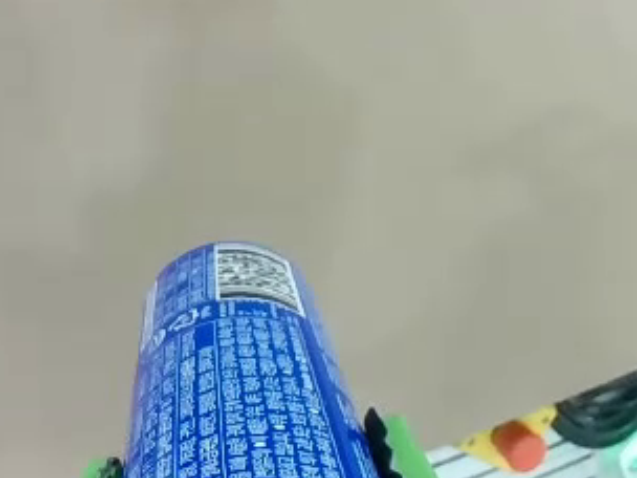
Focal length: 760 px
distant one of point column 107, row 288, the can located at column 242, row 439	point column 107, row 288
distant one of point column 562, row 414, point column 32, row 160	point column 562, row 414
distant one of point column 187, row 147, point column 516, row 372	point column 516, row 372
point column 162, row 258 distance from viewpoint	18.8 in
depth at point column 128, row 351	19.2 in
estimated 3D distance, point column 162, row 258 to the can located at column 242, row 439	14.5 in
